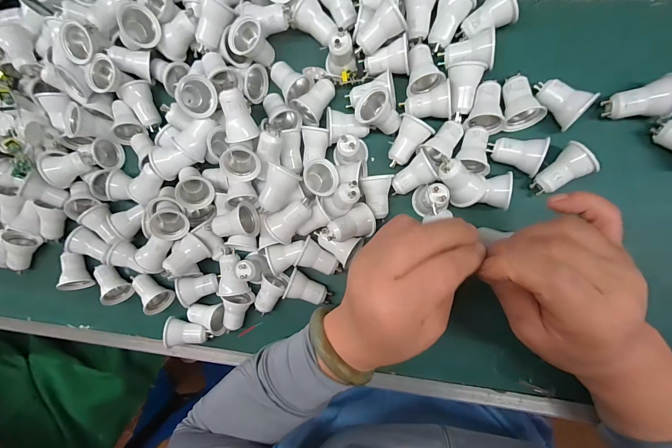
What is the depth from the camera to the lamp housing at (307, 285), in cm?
32.2
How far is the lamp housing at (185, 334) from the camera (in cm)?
34.5
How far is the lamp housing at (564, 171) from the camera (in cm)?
28.0
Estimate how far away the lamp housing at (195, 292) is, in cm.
33.7
